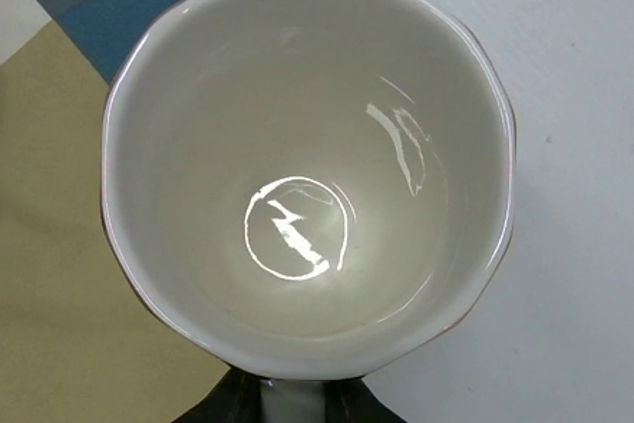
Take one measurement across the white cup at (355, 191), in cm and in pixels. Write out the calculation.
Real span ≈ 8.5 cm
Endpoints: (152, 311), (508, 102)
Span in the image = √((508 - 152)² + (311 - 102)²) = 413 px
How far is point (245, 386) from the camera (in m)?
0.116
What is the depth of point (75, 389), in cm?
23.1
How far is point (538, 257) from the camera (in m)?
0.241
